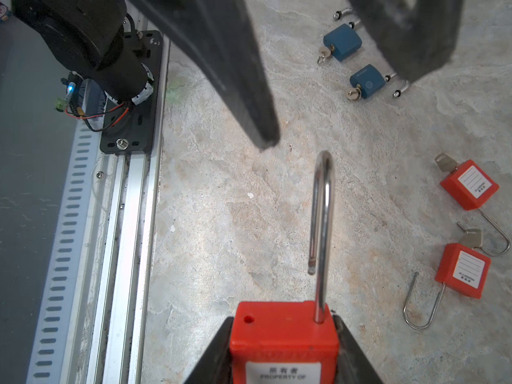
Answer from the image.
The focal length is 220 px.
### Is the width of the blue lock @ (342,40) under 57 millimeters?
yep

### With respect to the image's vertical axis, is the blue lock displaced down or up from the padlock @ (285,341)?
up

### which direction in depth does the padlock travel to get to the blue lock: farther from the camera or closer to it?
farther

